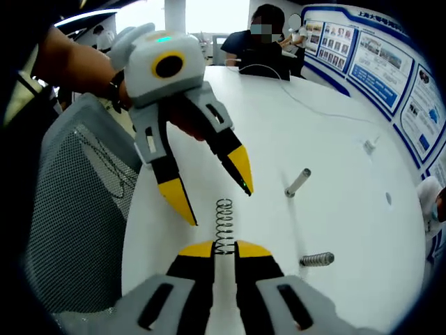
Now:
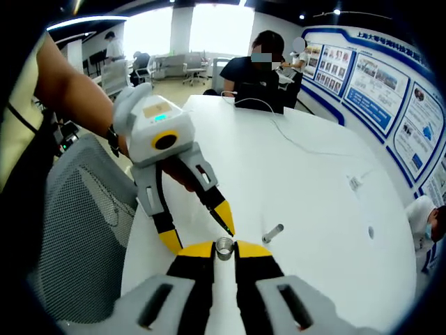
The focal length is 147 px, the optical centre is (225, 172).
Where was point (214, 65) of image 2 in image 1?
[213, 43]
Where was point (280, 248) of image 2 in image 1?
[304, 203]
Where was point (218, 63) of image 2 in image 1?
[218, 40]
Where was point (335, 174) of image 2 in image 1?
[348, 137]
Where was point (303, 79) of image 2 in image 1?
[305, 56]
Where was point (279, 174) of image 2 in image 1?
[293, 130]
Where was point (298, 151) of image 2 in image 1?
[309, 112]
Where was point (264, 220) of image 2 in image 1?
[284, 173]
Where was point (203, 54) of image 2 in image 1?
[201, 35]
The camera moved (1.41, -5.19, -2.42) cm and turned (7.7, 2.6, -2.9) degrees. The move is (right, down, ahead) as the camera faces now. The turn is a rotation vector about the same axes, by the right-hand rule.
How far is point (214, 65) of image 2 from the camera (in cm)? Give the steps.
In image 1: (213, 43)
Lens distortion: too large to triangulate
Estimated depth ≈ 108.7 cm
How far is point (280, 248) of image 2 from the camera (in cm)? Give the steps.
In image 1: (304, 203)
Lens distortion: too large to triangulate
Estimated depth ≈ 22.2 cm
